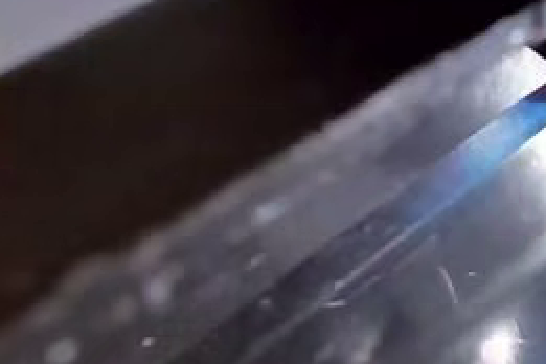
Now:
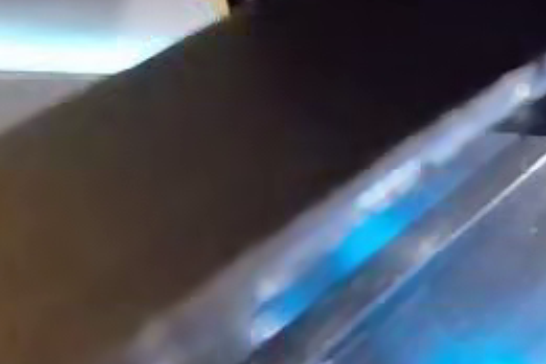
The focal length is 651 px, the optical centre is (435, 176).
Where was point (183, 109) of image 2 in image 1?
on the gripper
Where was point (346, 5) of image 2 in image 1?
on the gripper
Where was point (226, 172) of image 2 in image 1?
on the gripper
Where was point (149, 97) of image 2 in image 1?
on the gripper
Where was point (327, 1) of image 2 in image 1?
on the gripper
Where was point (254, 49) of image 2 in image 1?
on the gripper
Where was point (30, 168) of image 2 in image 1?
on the gripper
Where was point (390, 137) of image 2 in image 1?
on the gripper
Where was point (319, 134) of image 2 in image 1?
on the gripper
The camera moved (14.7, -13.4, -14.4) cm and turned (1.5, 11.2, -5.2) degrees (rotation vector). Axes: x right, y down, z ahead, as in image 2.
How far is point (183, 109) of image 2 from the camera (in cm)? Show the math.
Same point in image 1: it moves with the camera, so can't triangulate
Depth by eye ≈ 5.9 cm
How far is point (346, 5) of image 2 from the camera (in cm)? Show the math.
Same point in image 1: it moves with the camera, so can't triangulate
Depth by eye ≈ 6.7 cm
